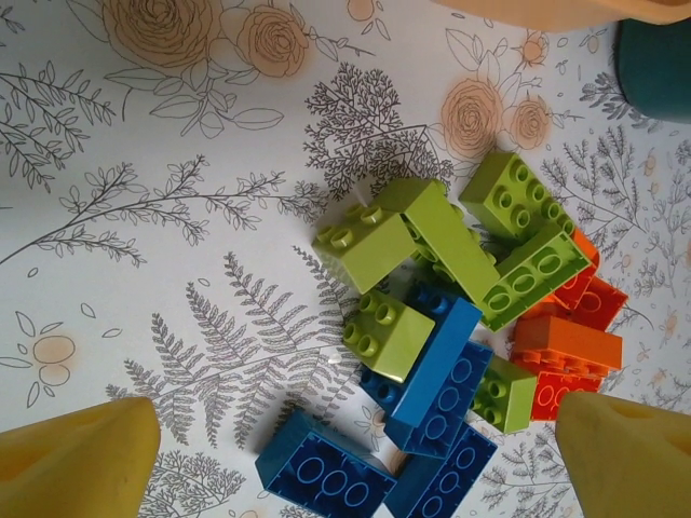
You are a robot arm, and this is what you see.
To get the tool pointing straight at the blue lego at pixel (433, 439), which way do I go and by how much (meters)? right: 0.043 m, then down: 0.113 m
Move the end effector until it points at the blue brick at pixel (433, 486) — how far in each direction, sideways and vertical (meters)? right: 0.044 m, then down: 0.141 m
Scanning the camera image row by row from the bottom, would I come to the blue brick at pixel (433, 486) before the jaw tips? yes
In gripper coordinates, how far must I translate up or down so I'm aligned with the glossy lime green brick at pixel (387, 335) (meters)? down: 0.038 m
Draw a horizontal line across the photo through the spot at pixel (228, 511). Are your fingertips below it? no
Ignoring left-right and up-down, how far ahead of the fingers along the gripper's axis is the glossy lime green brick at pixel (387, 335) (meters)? approx. 0.081 m
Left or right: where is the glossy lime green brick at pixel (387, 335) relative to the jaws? right
